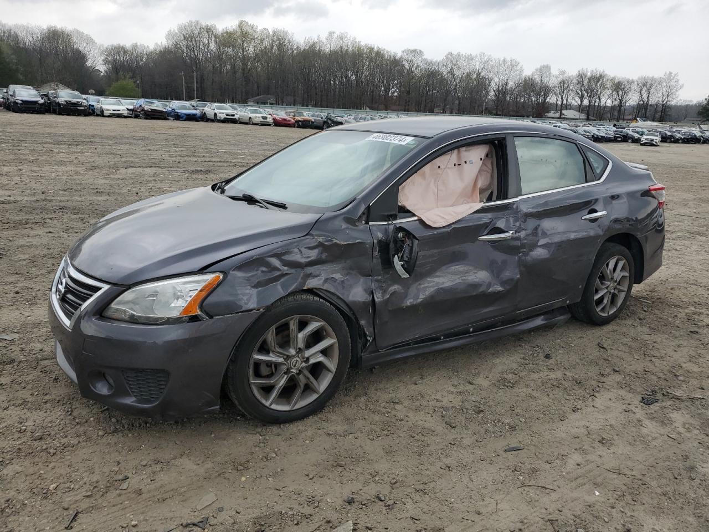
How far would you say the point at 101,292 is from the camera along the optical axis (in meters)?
2.81

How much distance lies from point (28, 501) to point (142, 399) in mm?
623

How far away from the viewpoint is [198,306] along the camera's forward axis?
2.75 m

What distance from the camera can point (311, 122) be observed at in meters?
47.5

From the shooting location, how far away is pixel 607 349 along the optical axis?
14.5 feet

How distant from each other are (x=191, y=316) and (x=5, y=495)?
1.12 m

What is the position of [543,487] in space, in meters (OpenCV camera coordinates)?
(0.93, 1.10, 2.78)

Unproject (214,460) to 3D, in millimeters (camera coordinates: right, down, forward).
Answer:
(-717, 991, 2869)

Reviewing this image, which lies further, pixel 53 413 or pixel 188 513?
pixel 53 413

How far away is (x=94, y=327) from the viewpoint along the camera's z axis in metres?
2.74

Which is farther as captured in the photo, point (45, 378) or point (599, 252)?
point (599, 252)

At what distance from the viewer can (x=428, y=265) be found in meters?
3.48

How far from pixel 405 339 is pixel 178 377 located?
1.39 m

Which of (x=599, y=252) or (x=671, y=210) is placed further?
(x=671, y=210)

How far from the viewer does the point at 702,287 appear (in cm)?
606

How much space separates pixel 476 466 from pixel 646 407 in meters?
1.42

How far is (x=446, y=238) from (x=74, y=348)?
219cm

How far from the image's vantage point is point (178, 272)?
9.16 feet

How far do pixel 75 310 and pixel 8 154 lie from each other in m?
13.6

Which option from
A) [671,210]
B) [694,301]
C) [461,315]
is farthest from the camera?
[671,210]

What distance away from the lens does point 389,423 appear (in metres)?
3.28

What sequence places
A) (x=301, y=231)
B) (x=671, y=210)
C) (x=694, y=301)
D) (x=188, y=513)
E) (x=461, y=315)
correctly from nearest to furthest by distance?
(x=188, y=513) → (x=301, y=231) → (x=461, y=315) → (x=694, y=301) → (x=671, y=210)

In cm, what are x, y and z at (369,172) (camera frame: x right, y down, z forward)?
(9, -60, 359)
